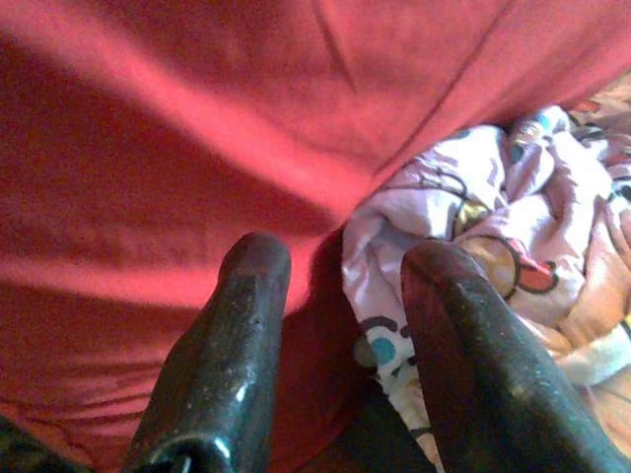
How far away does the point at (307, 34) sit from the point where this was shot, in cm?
11.1
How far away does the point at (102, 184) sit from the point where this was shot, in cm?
11.6
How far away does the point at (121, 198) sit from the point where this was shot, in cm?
12.4
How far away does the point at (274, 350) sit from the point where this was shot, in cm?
6.7
